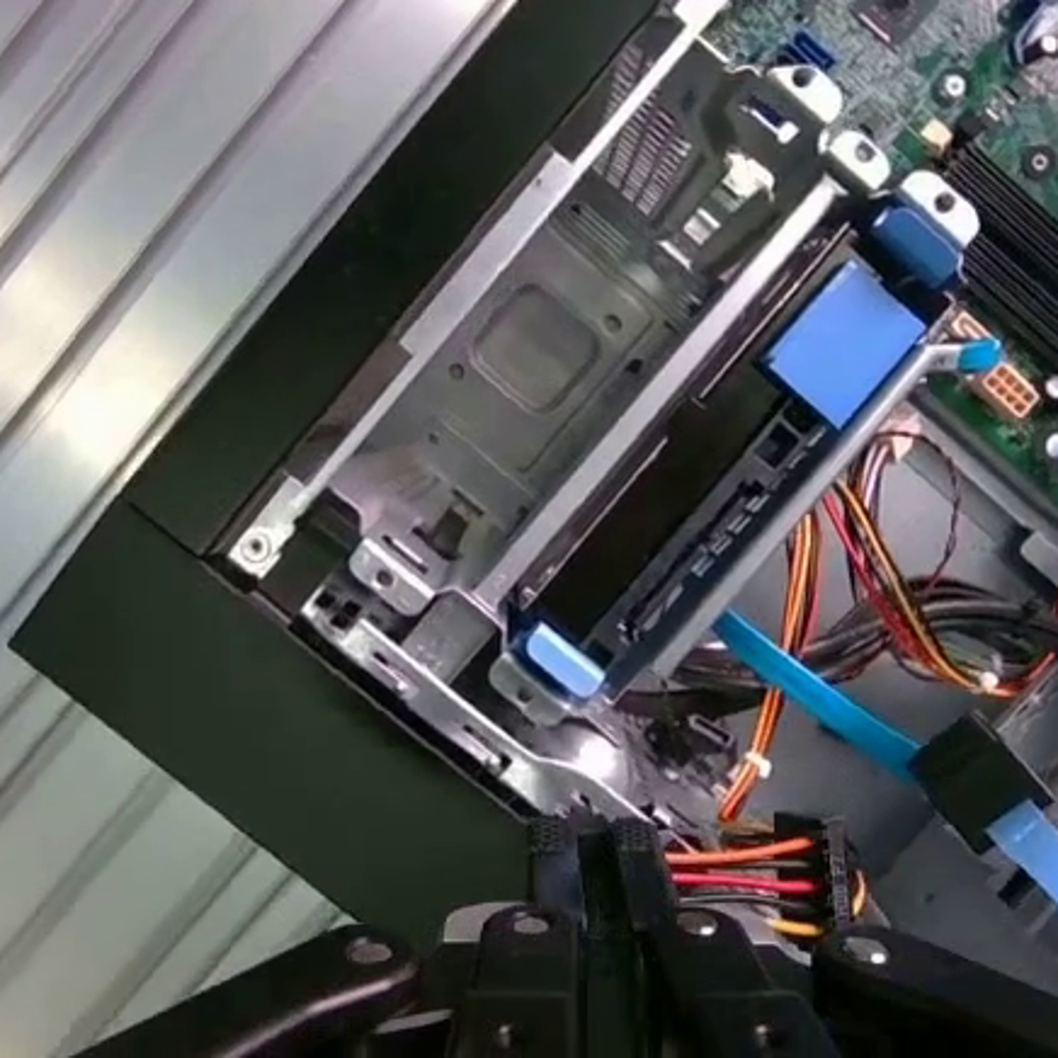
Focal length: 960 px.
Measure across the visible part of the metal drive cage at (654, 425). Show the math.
Real span ~ 13.8 cm
Edges: (423, 717), (877, 146)
Span in pixels = sqrt((877 - 423)**2 + (717 - 146)**2) = 729 px
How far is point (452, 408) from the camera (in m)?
0.338
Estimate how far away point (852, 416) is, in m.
0.197
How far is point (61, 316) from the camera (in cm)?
34.1
